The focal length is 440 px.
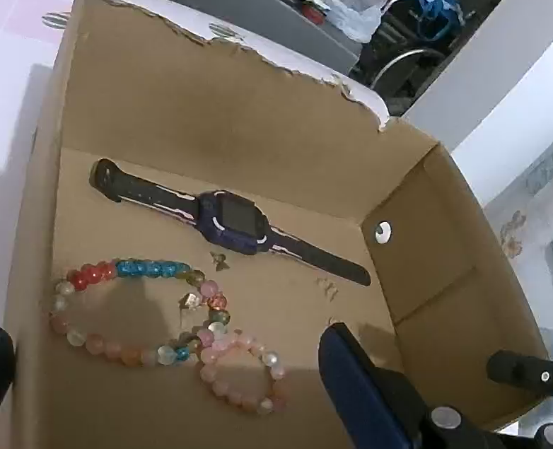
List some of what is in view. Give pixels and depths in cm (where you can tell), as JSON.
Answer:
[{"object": "multicolored bead bracelet", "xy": [135, 312]}, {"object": "purple smartwatch", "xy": [230, 220], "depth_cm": 26.5}, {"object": "smaller pink bead bracelet", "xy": [245, 376]}, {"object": "open cardboard box", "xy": [237, 136], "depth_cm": 26.9}]

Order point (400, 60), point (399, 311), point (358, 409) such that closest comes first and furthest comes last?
point (358, 409) < point (399, 311) < point (400, 60)

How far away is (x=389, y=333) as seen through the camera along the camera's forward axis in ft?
1.052

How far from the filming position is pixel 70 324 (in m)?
0.178

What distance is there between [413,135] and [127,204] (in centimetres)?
21.0

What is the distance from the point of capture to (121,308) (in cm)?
20.0

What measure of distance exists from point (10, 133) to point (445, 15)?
169.5 centimetres

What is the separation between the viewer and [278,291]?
0.898ft

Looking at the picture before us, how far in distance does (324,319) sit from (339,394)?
18.8 cm

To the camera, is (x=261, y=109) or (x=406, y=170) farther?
(x=406, y=170)

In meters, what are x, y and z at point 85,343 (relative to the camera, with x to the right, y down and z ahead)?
(-0.084, 0.055, 0.178)

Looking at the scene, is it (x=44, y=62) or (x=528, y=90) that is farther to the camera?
(x=528, y=90)

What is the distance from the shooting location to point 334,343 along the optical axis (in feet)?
0.344

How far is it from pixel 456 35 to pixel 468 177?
1.905ft

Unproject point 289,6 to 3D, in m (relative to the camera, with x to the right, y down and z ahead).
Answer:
(0.061, -0.579, 1.072)

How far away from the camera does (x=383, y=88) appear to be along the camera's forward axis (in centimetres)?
177.9

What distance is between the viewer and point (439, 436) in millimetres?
72

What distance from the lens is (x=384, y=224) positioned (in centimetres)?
35.8
